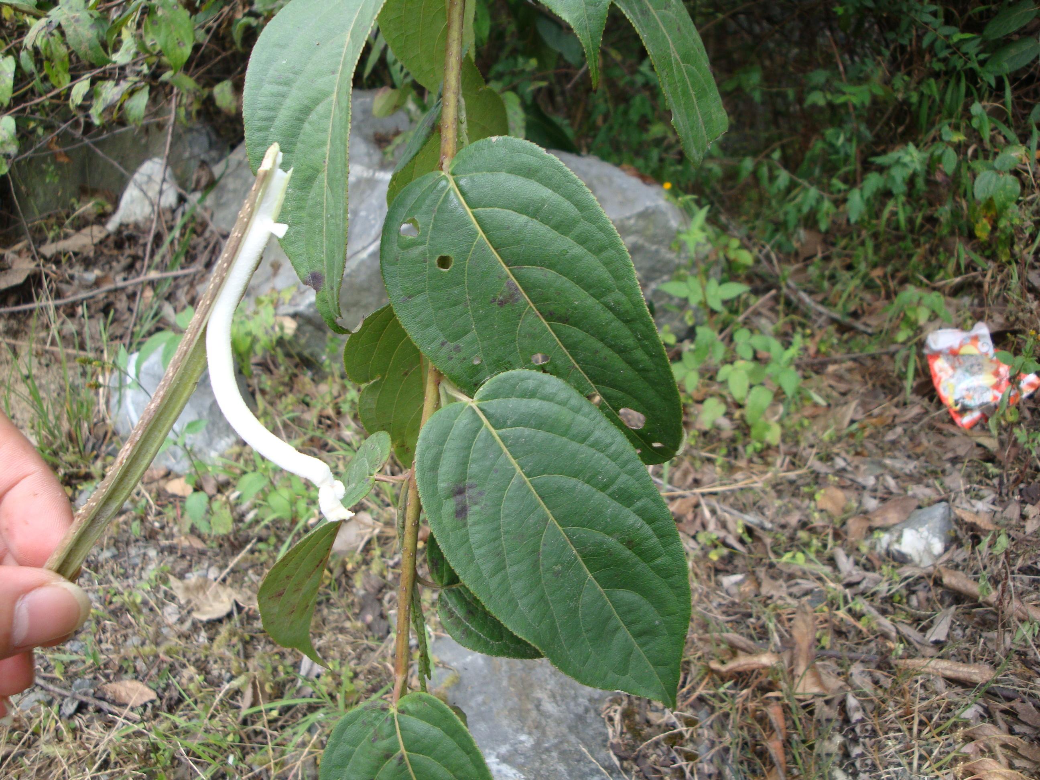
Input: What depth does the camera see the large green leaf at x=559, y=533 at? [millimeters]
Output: Approx. 218 mm.
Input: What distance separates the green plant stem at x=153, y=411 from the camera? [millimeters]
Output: Approx. 192 mm.
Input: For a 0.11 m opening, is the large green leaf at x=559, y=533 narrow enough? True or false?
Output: True.
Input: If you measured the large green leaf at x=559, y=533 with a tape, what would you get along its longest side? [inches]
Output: Approx. 3.9 in.
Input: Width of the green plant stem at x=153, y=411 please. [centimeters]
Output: Approx. 0.8 cm.
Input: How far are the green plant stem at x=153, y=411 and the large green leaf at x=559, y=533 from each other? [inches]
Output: Approx. 4.3 in.
